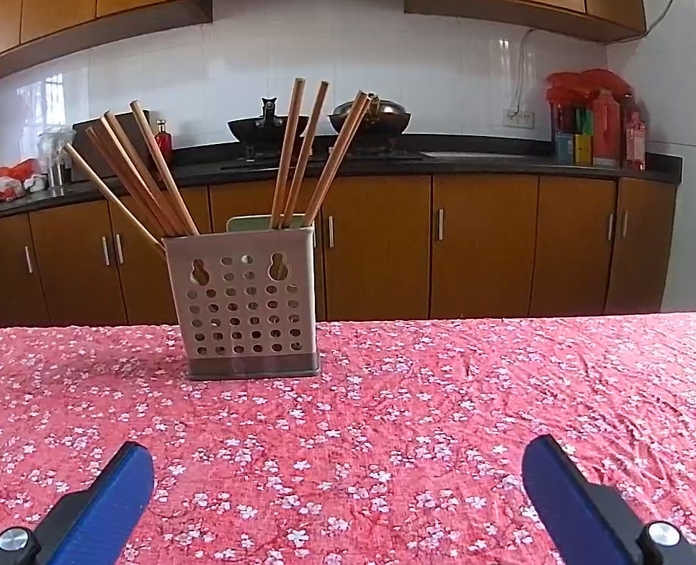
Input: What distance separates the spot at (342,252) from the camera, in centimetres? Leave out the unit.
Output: 151.3
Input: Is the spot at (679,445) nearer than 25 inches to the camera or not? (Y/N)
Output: Y
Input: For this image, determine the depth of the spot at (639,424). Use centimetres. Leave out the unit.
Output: 30.3
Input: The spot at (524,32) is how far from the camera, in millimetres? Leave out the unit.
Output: 1824
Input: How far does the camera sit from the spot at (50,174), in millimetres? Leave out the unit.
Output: 1735
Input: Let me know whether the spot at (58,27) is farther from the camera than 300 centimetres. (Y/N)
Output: N
